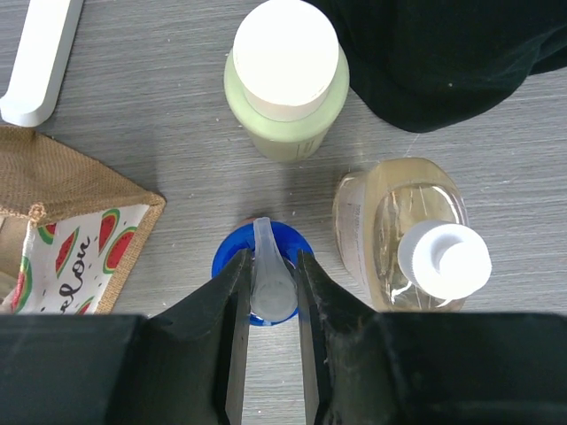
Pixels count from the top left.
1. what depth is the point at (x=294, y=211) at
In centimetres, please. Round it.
Around 31 centimetres.
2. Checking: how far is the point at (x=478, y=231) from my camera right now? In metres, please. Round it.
Roughly 0.31 metres from the viewpoint.
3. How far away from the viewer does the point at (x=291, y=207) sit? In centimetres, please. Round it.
About 31 centimetres from the camera.
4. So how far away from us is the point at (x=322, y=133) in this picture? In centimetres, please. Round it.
The depth is 20 centimetres.
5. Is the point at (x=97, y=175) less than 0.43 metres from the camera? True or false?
true
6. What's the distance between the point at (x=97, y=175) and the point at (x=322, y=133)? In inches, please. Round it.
Just about 8 inches.
